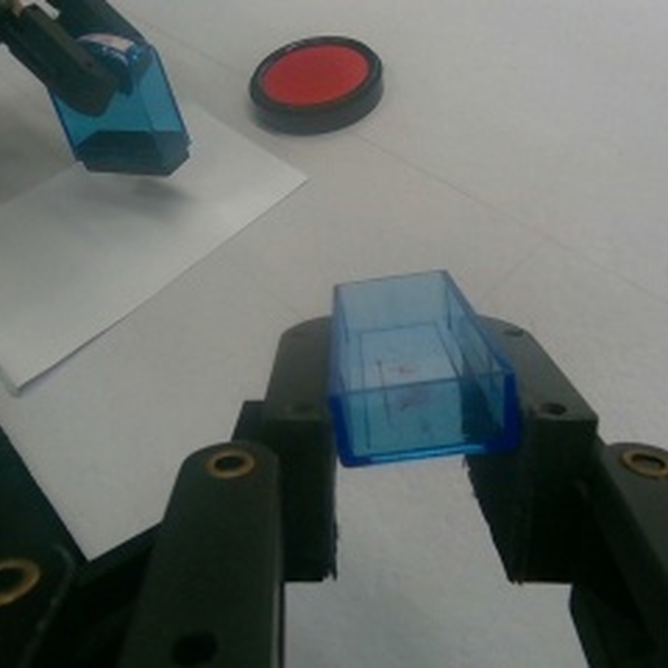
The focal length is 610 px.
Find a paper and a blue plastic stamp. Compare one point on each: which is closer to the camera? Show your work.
Paper: pixel (68, 257), depth ≈ 27.2 cm
Blue plastic stamp: pixel (424, 402), depth ≈ 8.1 cm
Comparison: 8.1 < 27.2
Answer: blue plastic stamp
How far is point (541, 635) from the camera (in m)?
0.16
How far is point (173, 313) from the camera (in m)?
0.24
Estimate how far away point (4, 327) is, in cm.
25.2
